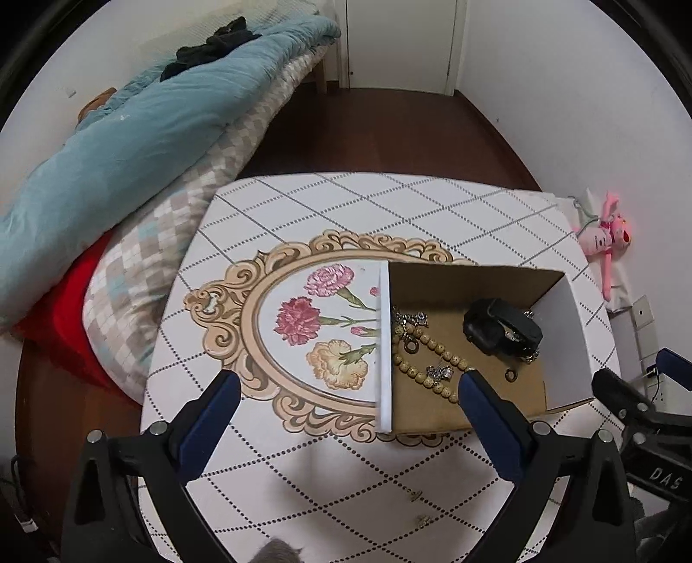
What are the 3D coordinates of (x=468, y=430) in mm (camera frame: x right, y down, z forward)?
(104, 118, 190)

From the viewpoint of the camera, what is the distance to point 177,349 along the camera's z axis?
0.230 meters

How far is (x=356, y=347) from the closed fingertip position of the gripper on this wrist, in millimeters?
103

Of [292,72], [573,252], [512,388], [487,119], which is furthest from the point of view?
[487,119]

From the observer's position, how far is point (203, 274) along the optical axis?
0.274 metres

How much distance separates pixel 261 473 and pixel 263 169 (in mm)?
1205

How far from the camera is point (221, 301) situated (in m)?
0.258

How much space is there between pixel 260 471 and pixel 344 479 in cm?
7.1

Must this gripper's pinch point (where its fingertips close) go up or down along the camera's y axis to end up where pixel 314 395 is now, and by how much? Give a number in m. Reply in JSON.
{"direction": "down", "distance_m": 0.051}

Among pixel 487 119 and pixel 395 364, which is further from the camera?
pixel 487 119

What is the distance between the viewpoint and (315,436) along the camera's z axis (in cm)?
19.5

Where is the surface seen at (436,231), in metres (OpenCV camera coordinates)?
(0.104, -0.074, 0.296)

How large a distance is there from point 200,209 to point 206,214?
4.6cm

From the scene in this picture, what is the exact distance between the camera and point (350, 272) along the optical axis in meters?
0.271

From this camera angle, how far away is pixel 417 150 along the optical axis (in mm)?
1146

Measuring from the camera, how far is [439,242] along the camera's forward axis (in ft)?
0.945

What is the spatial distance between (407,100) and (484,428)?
207.8 centimetres

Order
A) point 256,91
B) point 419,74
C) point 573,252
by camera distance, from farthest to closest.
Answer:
point 419,74, point 256,91, point 573,252

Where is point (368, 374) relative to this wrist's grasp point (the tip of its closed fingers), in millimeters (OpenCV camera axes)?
(18, 34, 90)

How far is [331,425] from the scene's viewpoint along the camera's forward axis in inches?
7.87

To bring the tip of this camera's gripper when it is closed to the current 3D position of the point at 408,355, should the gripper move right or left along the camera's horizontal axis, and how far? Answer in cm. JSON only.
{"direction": "right", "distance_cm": 5.3}

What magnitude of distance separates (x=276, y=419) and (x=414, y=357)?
13.1 centimetres

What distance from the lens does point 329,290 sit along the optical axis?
0.855 ft

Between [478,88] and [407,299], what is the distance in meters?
1.925

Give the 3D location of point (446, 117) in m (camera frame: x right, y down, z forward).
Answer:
(0.646, -1.162, 1.379)

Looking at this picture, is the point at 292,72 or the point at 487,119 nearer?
the point at 292,72

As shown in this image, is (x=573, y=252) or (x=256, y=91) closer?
(x=573, y=252)
